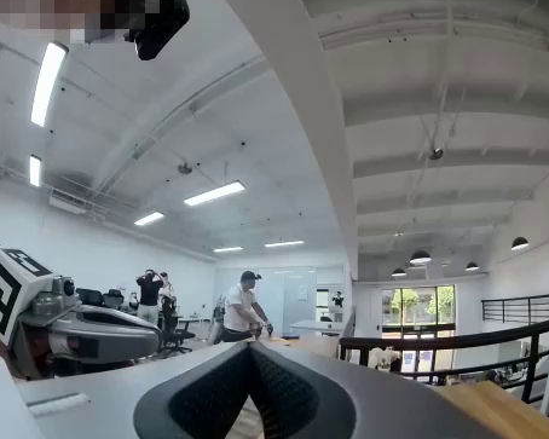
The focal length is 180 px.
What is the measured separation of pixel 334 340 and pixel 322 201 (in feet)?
11.38

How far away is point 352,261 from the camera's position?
14.149ft

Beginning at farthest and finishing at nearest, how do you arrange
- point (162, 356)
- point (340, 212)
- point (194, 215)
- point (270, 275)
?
1. point (270, 275)
2. point (194, 215)
3. point (162, 356)
4. point (340, 212)

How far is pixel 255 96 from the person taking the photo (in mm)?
2267

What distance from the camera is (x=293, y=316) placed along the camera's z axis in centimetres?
560.4

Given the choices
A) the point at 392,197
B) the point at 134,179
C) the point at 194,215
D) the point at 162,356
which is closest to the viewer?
the point at 162,356

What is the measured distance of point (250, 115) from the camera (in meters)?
2.55

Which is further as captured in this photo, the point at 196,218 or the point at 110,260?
the point at 196,218

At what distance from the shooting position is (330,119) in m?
0.97

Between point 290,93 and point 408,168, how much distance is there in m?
3.62

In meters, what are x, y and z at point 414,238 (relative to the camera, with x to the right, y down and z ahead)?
(5.059, 0.531, 5.925)

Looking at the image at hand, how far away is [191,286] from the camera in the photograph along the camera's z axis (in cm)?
608.6

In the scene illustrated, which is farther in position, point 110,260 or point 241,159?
point 110,260

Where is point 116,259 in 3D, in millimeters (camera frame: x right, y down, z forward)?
(-4583, 1025, 4093)

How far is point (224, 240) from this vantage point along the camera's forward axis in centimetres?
694.8

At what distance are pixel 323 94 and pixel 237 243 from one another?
250.51 inches

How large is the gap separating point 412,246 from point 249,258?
6485 millimetres

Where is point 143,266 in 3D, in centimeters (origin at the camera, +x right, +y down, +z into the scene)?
(-415.9, 140.2, 479.1)

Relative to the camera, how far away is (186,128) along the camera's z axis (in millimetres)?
2640

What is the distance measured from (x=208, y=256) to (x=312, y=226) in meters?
4.09

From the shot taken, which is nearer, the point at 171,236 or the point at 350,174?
the point at 350,174

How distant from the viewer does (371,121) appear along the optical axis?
7.797 feet

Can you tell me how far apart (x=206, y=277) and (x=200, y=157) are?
16.798 feet
